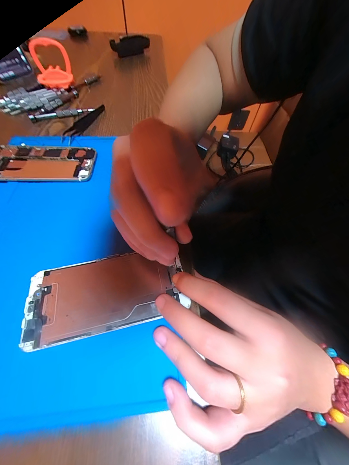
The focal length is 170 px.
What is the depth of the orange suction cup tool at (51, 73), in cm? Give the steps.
Opposite edges: (44, 37), (58, 88)
Actual size across the line of sight ≈ 10.1 cm
Size in the image = √((58 − 44)² + (88 − 37)²) = 53 px
Depth = focal length × actual size ÷ size in the image = 170 × 10.1 ÷ 53 = 32.4 cm
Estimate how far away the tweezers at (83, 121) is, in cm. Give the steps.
Opposite edges: (63, 141), (102, 104)
Actual size across the line of sight ≈ 9.1 cm
Size in the image = √((102 − 63)² + (141 − 104)²) = 54 px
Depth = focal length × actual size ÷ size in the image = 170 × 9.1 ÷ 54 = 28.6 cm
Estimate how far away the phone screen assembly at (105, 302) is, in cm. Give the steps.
Opposite edges: (19, 344), (190, 300)
Actual size across the line of sight ≈ 15.6 cm
Size in the image = √((190 − 19)² + (344 − 300)²) = 177 px
Depth = focal length × actual size ÷ size in the image = 170 × 15.6 ÷ 177 = 15.0 cm
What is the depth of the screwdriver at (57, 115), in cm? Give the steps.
Opposite edges: (29, 118), (94, 110)
Actual size across the line of sight ≈ 11.3 cm
Size in the image = √((94 − 29)² + (118 − 110)²) = 65 px
Depth = focal length × actual size ÷ size in the image = 170 × 11.3 ÷ 65 = 29.6 cm
